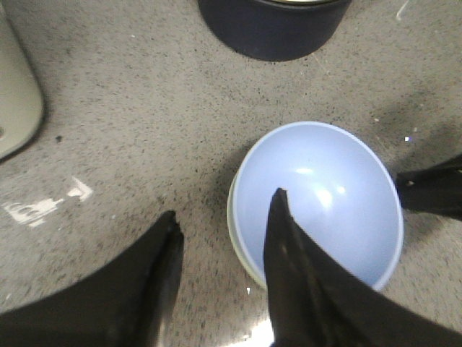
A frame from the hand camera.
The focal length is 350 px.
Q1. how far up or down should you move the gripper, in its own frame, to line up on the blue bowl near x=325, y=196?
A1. 7.1 centimetres down

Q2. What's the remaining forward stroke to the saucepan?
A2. 24.3 centimetres

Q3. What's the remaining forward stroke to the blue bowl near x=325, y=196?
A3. 18.9 centimetres

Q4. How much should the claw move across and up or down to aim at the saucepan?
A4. 4.2 centimetres right / 7.2 centimetres up

